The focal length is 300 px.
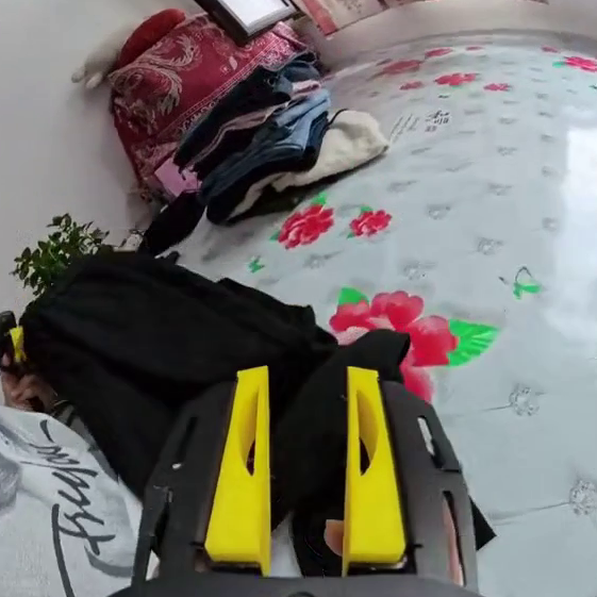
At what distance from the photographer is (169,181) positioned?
1198 millimetres

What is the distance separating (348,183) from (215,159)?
0.34 metres

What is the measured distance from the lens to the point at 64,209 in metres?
1.26

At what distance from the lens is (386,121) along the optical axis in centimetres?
80.7

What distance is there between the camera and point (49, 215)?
1209mm

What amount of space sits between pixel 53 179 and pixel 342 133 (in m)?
1.42

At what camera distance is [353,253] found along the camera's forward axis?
0.53 metres

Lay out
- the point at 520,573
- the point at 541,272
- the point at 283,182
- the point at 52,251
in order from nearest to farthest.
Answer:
the point at 520,573
the point at 541,272
the point at 283,182
the point at 52,251

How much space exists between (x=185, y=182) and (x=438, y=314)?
123.0cm

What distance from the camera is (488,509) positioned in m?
0.21

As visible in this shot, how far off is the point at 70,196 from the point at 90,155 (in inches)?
9.58

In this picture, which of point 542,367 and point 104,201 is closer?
point 542,367

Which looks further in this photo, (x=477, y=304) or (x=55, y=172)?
(x=55, y=172)

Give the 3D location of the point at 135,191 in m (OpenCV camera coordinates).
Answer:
(-0.866, -0.629, 1.477)

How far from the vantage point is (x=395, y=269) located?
462 millimetres

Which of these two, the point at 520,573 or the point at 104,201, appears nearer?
the point at 520,573

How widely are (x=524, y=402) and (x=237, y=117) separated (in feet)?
2.39

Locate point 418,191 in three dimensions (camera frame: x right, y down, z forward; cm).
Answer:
(22.9, -21.6, 54.9)

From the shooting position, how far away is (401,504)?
0.06 meters

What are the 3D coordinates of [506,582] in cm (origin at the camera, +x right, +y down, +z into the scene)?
(20.7, 24.8, 15.1)

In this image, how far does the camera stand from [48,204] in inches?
47.16

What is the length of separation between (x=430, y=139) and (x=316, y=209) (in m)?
0.33

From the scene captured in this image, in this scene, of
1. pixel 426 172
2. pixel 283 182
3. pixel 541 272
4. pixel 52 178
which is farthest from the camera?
pixel 52 178
